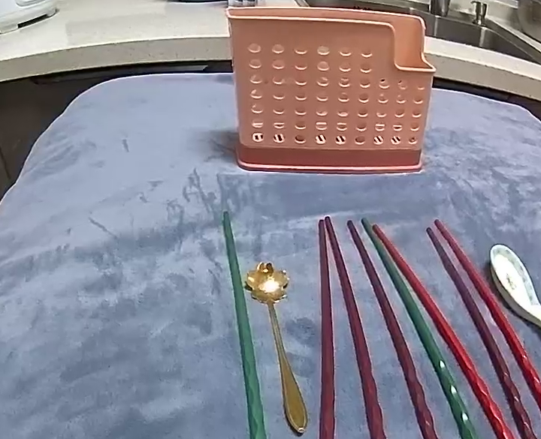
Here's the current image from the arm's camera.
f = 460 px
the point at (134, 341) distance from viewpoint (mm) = 261
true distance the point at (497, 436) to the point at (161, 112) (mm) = 478
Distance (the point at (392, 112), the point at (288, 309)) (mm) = 223
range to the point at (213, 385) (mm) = 243
